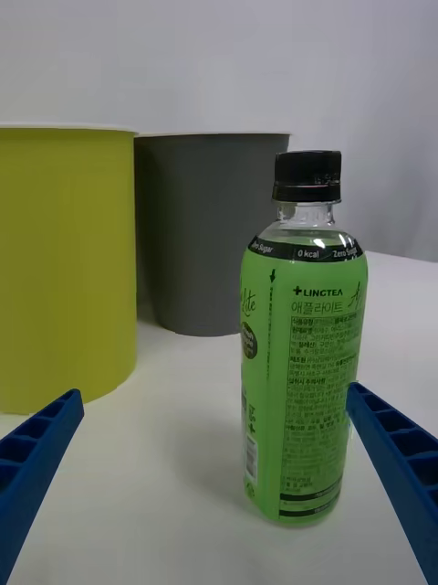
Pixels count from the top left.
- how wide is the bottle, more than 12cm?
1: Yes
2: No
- 2: No
